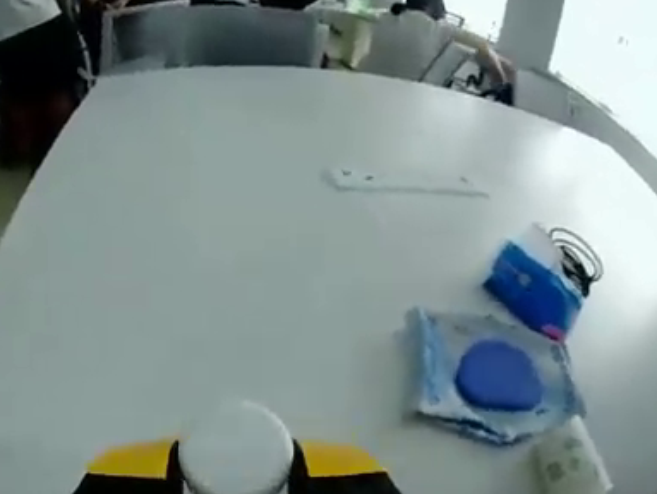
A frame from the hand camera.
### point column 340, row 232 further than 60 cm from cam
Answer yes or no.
No.

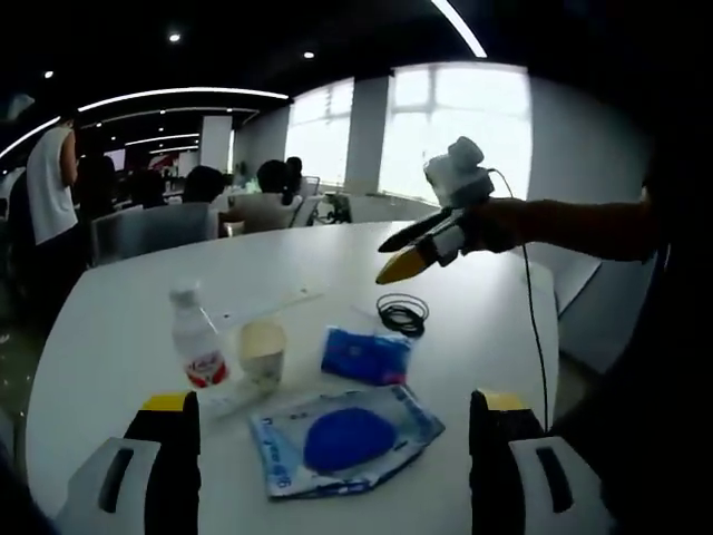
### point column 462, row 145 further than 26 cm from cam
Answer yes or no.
No.

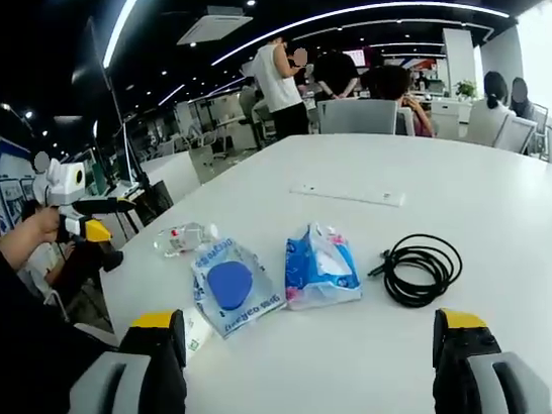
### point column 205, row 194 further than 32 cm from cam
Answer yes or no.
Yes.

